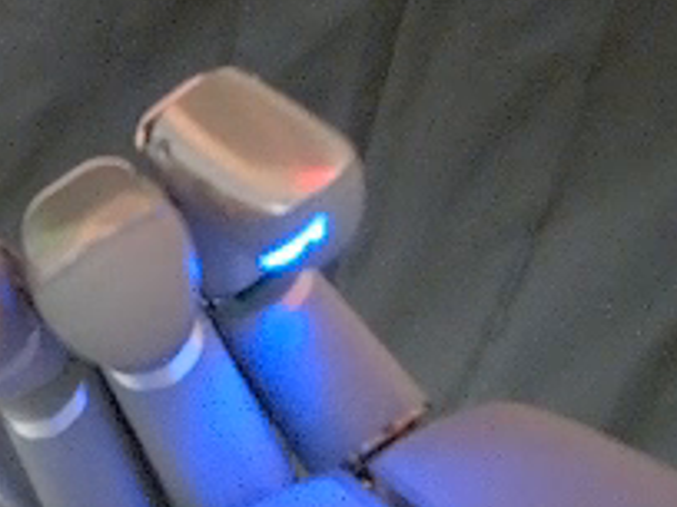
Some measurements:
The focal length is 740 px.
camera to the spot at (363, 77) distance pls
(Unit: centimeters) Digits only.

53.0

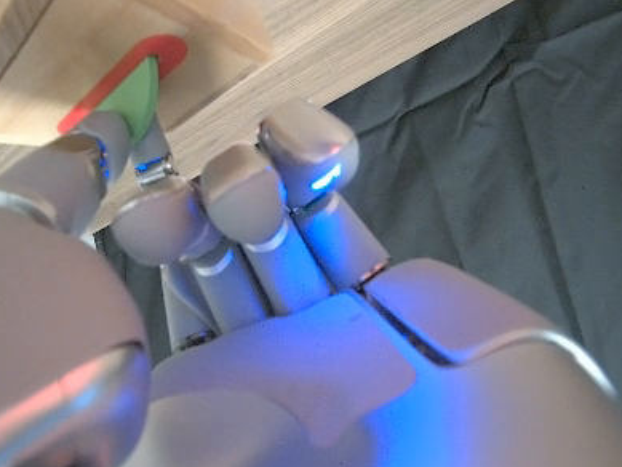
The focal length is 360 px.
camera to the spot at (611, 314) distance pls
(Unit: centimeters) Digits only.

44.2

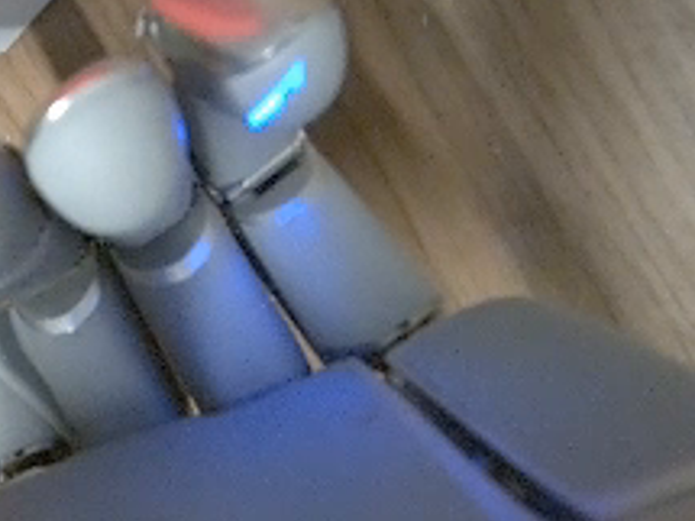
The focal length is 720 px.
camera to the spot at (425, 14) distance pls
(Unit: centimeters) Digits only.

17.5

